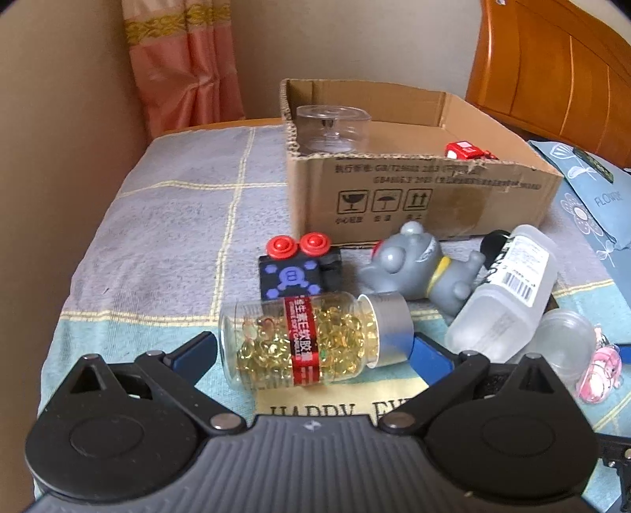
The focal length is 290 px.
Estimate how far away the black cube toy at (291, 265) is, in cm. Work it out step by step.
Actual span ≈ 5.0 cm
Edge pixels: (259, 269), (341, 260)
Apparent span = √((341 - 259)² + (269 - 260)²) = 82 px
Distance = focal length × actual span / apparent span = 290 × 5.0 / 82 = 17.7 cm
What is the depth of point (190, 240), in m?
0.221
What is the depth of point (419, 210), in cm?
20.3
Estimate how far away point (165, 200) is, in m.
0.252
